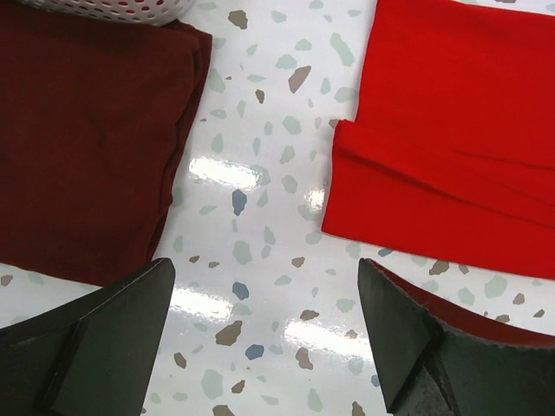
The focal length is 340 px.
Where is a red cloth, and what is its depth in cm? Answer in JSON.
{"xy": [101, 97], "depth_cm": 26.5}
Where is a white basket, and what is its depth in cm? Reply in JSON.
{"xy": [127, 15], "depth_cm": 25.3}
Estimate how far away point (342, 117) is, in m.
0.286
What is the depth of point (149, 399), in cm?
27.4
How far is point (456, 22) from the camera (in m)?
0.288
